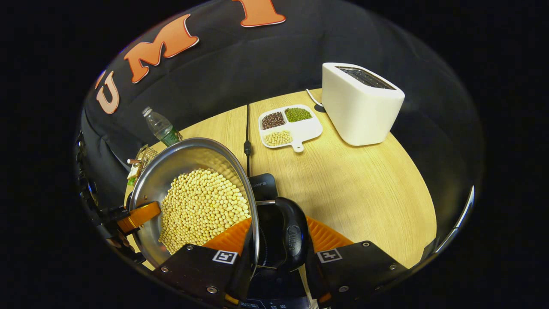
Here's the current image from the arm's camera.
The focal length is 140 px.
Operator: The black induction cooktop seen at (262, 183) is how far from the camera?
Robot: Close to 21.3 cm.
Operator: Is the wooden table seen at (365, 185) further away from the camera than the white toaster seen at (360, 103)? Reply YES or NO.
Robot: YES
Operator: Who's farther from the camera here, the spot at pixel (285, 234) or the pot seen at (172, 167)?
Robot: The pot seen at (172, 167) is further.
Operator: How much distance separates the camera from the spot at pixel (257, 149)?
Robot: The depth is 32.1 cm.
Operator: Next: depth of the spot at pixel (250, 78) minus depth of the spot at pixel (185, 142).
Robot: Roughly 24.2 cm farther from the camera.
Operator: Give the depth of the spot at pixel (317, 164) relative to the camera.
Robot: Looks like 25.8 cm.
